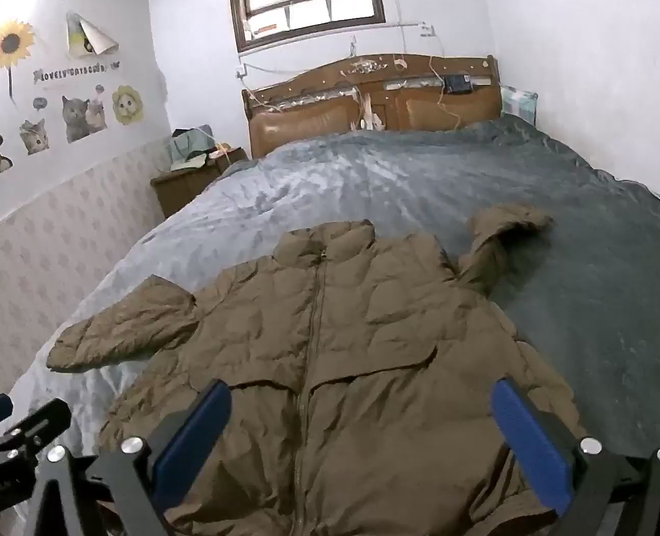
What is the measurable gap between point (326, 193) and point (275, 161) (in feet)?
2.507

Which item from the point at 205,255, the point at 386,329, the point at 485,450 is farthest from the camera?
the point at 205,255

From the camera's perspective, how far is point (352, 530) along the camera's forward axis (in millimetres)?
177

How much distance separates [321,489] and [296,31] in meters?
2.470

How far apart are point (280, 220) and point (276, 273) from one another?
14.28 inches

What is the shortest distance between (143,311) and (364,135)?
154.3cm

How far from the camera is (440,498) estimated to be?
0.561ft

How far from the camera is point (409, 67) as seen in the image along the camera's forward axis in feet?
5.777

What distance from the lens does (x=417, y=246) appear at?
0.538 meters

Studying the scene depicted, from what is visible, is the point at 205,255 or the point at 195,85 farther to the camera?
the point at 195,85

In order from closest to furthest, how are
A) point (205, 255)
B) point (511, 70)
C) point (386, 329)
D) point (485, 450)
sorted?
point (485, 450), point (386, 329), point (205, 255), point (511, 70)

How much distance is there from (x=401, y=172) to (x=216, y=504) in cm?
113.4

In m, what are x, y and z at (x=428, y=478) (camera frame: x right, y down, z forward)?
(0.071, 0.157, 0.189)

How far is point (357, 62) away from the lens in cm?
182.1

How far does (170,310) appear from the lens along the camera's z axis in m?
0.504

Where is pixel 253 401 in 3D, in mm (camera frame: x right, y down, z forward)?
(-83, 138, 304)

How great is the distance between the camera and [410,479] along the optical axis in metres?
0.193

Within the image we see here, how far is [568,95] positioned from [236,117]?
7.113ft

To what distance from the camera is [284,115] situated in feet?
6.658

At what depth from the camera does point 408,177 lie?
1057 mm

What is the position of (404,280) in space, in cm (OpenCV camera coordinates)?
(11.4, 1.9, 47.4)

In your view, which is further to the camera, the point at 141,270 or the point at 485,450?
the point at 141,270

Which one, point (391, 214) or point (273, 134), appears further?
point (273, 134)
